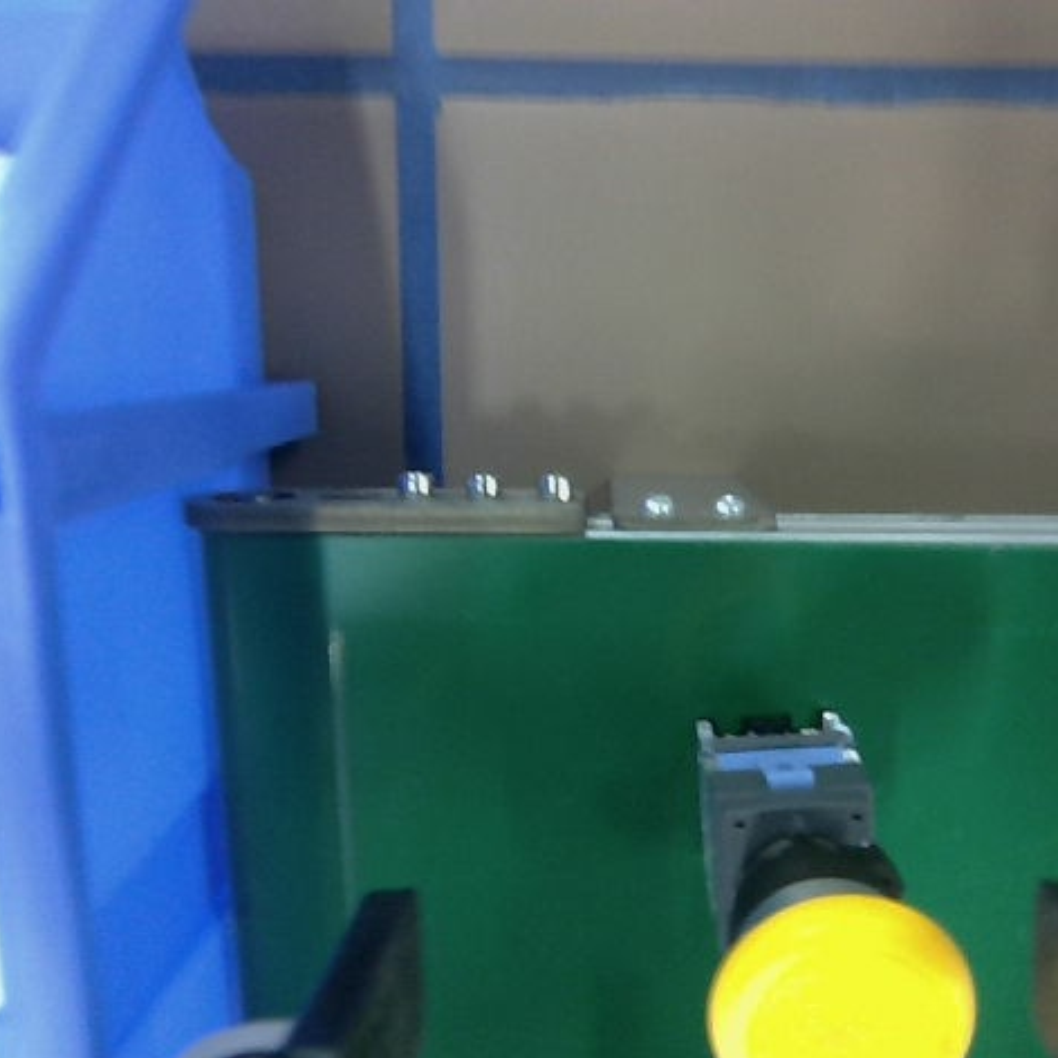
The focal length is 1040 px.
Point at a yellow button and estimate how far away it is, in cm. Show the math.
Pixel: (848, 985)
Opposite edges: (713, 985), (971, 985)
Span in the image = 971 − 713 = 258 px
Real span ≈ 3.7 cm
Depth = focal length × real span / span in the image = 1040 × 3.7 / 258 = 14.9 cm
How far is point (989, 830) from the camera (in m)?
0.22
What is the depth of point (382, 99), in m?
0.26
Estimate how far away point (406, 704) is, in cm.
21.4
